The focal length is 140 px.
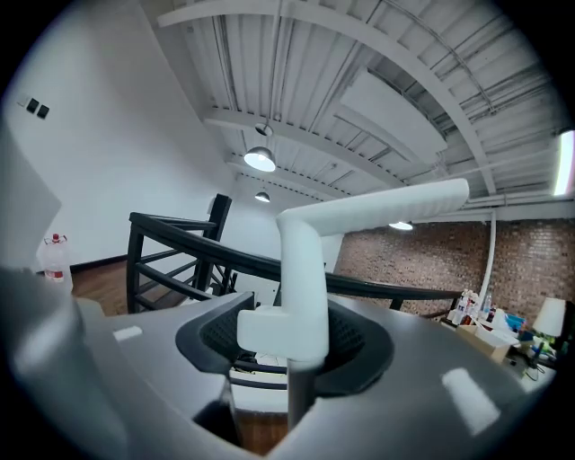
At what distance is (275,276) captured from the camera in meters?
0.50

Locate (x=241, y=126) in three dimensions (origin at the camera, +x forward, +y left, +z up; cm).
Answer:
(210.7, 78.4, 184.5)

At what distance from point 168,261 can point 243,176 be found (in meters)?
4.42

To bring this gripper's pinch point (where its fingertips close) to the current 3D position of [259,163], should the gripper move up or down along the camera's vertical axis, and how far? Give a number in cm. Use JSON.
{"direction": "up", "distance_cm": 107.6}

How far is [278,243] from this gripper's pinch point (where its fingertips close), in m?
5.74

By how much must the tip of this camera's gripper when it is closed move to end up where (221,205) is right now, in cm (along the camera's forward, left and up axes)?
(139.4, 72.4, 30.4)

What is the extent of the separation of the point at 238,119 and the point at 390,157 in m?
2.93

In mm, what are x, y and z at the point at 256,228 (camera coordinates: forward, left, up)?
(5667, 1163, -81)

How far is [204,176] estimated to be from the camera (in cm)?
306.8

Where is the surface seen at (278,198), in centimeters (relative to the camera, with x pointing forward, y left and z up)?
(580.3, 22.2, 123.9)

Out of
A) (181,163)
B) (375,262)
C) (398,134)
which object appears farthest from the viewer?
(375,262)

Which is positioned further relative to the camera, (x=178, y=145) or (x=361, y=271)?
(x=361, y=271)

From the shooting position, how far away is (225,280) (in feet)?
9.53

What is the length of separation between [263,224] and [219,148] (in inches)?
131.37

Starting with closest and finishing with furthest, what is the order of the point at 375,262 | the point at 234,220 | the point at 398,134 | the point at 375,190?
1. the point at 398,134
2. the point at 375,190
3. the point at 375,262
4. the point at 234,220

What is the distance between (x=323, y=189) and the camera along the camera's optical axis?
14.154ft

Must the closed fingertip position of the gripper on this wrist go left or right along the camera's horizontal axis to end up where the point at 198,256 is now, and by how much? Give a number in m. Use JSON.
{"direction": "left", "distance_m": 0.321}

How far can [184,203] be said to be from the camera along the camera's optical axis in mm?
2614

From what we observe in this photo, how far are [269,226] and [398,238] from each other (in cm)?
472.4

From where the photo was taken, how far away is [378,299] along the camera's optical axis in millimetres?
3401

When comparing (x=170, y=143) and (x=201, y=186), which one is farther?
(x=201, y=186)

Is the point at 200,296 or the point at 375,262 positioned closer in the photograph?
the point at 200,296

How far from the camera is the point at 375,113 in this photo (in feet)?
3.68

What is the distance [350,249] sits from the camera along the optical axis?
5.67 metres

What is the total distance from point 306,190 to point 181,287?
215.84 inches

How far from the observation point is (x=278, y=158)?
3578 millimetres

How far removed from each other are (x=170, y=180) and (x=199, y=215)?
1.71 metres
